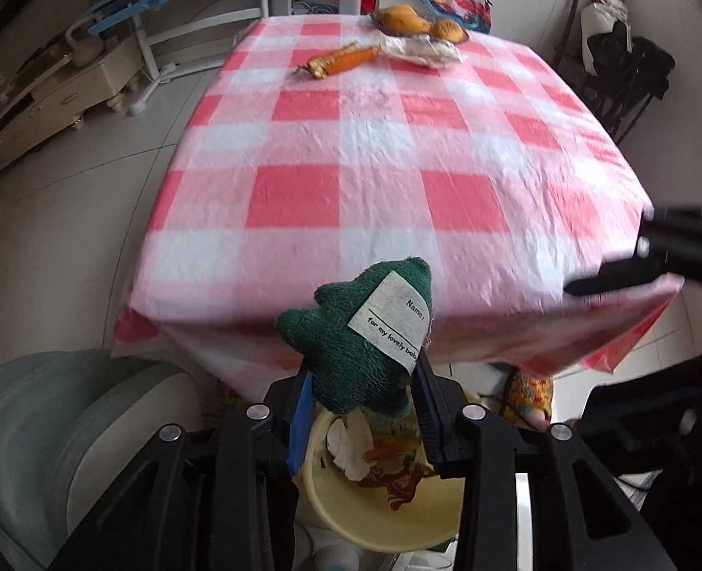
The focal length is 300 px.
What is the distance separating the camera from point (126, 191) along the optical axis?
2.367 ft

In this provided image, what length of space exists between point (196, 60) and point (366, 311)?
165.7cm

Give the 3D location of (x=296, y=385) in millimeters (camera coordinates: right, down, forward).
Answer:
(-17, 32, 92)

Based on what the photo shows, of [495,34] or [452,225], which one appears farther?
[495,34]

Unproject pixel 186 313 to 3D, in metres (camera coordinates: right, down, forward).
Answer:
(-0.091, 0.016, 0.148)

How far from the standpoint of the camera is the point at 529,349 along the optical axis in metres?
0.35

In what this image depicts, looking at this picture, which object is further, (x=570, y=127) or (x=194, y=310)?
(x=570, y=127)

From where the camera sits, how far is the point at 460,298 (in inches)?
6.27

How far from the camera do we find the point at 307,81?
24.5 cm

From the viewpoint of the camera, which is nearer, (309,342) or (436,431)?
(436,431)

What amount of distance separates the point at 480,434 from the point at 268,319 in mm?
116

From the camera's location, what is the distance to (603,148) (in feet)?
0.80

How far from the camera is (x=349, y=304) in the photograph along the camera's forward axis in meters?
0.11

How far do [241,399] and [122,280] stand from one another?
1.545ft

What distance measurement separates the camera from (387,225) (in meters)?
0.18

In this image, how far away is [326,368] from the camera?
10.2 centimetres

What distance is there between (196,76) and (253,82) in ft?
4.05

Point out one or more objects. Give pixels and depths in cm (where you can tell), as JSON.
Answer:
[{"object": "grey-green seat", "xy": [47, 429]}, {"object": "pink checked table", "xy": [378, 157], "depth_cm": 20.1}, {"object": "yellow bin", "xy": [378, 513]}, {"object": "green knitted tree-shaped toy", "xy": [359, 342], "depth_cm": 10.3}, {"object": "orange peel", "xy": [342, 60], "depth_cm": 24.1}]
